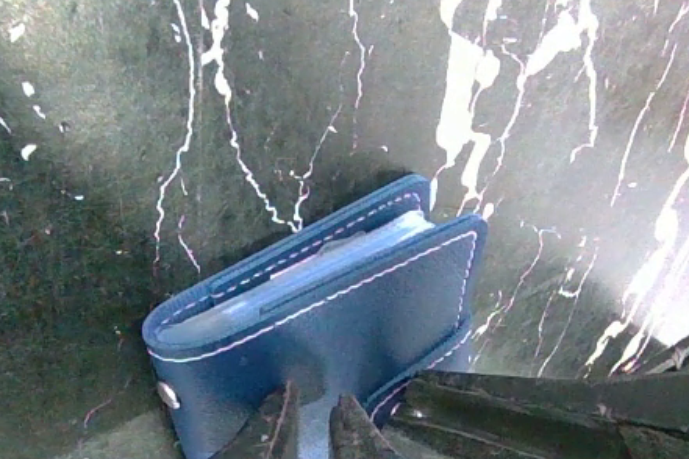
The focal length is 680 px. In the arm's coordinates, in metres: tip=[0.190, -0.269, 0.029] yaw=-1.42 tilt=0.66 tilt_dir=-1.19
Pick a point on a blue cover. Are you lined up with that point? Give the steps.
Blue cover: pixel (371, 327)
Going straight down, the gripper lands at: (307, 396)
Gap right in the image ≈ 0.017 m
Gap up in the image ≈ 0.013 m
Image right, in the arm's axes = (cos(yaw), sin(yaw)) = (cos(-1.42), sin(-1.42)) = (0.150, -0.989)
Image up, in the arm's axes = (-sin(yaw), cos(yaw)) = (0.989, 0.150)
Move = gap right · image right + gap up · image up = 0.017 · (0.150, -0.989) + 0.013 · (0.989, 0.150) = (0.015, -0.015) m
Goal = tip + move = (0.190, -0.269) + (0.015, -0.015) = (0.205, -0.284) m
Distance to move = √(0.015² + (-0.015)²) = 0.021 m
Lined up (within 0.02 m)? 0.021 ≥ 0.02, so no
